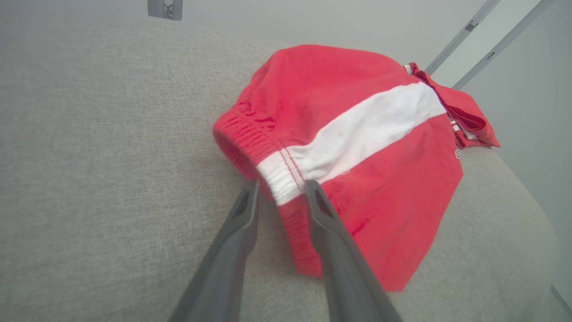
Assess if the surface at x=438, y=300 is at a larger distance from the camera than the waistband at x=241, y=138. yes
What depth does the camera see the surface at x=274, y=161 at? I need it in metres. It's 0.10 metres away.
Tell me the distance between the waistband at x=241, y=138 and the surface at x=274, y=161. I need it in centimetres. approx 2 centimetres
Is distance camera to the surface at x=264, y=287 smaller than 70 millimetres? no
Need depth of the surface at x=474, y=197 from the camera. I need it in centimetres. The depth is 26 centimetres.
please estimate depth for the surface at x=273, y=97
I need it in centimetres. 12 centimetres from the camera.
